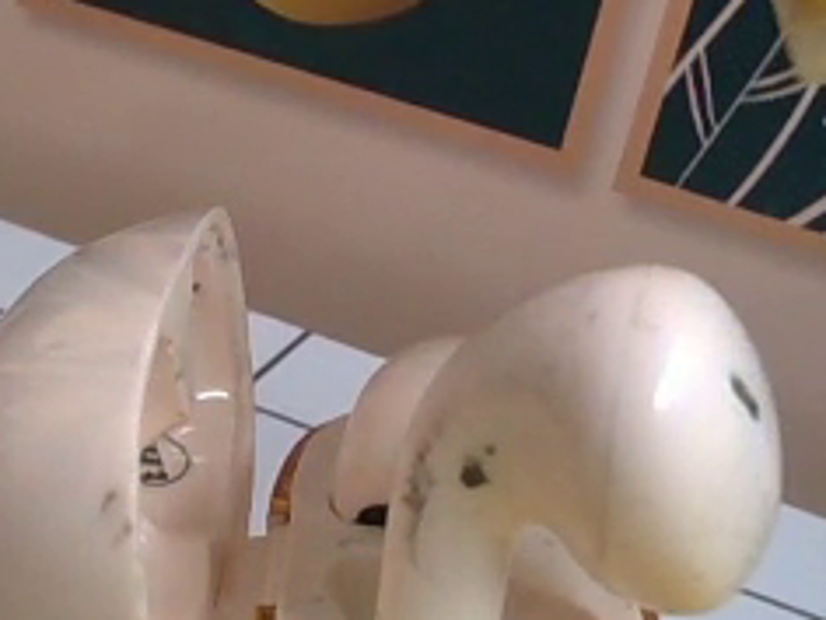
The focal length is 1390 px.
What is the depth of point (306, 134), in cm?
74.2
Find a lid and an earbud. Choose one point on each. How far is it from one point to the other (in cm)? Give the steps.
Lid: pixel (85, 471), depth ≈ 7.9 cm
Earbud: pixel (600, 418), depth ≈ 6.4 cm
Difference in the image plane ≈ 2.7 cm
Depth difference = 7.9 - 6.4 = 1.5 cm
Total distance = √(difference in the image plane² + depth difference²) = √(2.7² + 1.5²) = 3.1 cm
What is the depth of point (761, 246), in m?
0.68
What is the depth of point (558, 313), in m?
0.07
